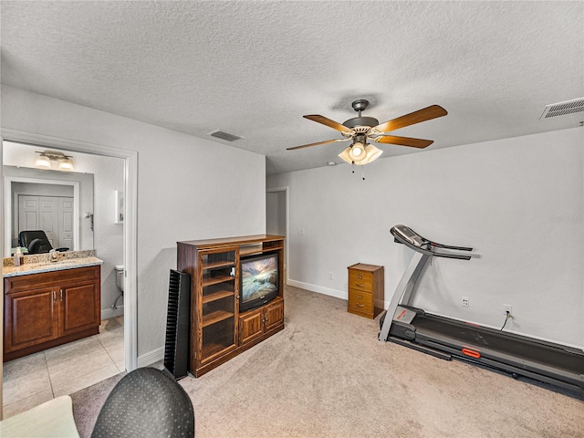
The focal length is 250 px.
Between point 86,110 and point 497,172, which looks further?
point 497,172

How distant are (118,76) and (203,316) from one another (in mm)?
2106

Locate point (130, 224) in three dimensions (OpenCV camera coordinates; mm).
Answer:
(-1551, 48, 2383)

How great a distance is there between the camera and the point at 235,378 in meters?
2.29

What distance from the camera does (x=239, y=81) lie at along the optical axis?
5.65 ft

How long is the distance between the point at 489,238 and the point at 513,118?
1.48 meters

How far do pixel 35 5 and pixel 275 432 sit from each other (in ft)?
8.87

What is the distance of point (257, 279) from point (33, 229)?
9.29 ft

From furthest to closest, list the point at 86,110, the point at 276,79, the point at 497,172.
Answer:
the point at 497,172
the point at 86,110
the point at 276,79

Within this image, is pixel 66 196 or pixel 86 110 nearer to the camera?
pixel 86 110

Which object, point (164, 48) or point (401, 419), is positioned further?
point (401, 419)

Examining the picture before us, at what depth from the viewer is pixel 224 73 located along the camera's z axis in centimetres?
162

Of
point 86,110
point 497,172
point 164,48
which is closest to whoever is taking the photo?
point 164,48

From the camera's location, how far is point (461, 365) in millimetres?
2514

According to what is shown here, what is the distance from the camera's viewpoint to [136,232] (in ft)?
7.89

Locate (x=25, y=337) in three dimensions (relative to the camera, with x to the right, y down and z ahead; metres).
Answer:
(-2.75, 1.22, 2.55)

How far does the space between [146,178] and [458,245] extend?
3.87 m

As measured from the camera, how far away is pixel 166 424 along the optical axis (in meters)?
0.75

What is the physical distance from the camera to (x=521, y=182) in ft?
9.56

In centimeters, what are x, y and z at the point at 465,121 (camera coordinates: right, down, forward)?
(172, -96, 245)

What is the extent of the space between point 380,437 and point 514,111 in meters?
2.86

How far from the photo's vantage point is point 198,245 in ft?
7.64

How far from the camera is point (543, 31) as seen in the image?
4.05ft
